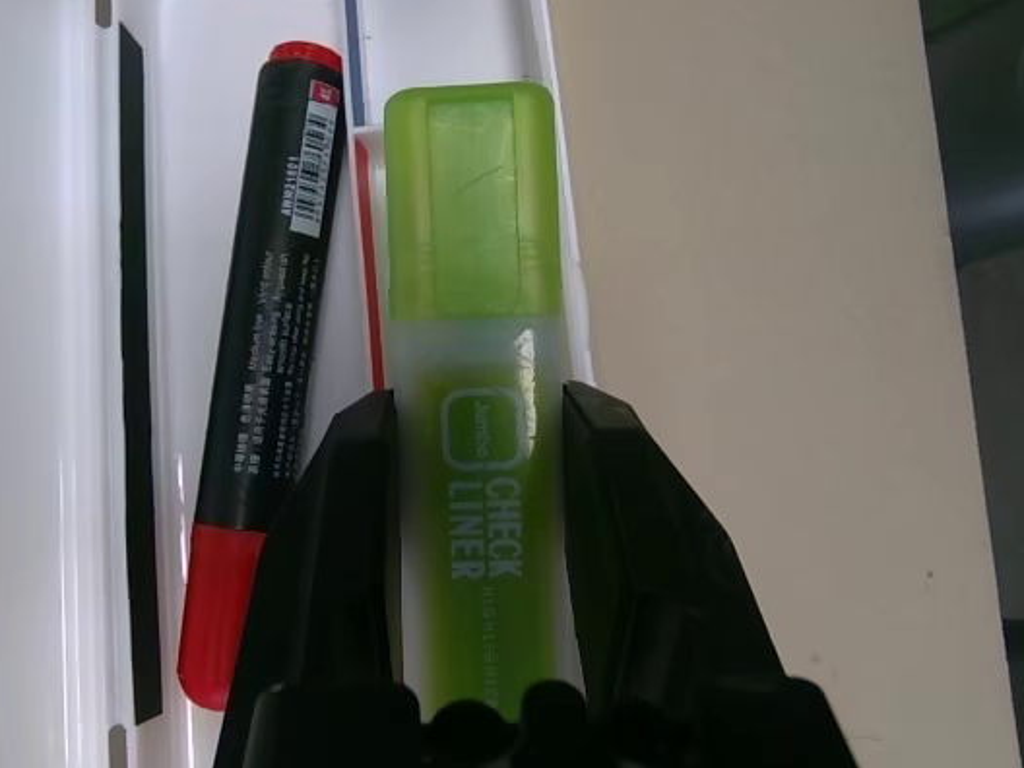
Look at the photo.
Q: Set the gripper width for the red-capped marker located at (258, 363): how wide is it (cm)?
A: 1.7cm
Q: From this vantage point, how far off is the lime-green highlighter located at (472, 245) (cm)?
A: 10.7cm
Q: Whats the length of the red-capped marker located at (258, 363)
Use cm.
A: 12.6cm
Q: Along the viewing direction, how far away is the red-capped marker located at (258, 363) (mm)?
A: 139mm
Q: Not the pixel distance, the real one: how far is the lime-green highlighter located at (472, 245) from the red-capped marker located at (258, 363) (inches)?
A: 2.0in
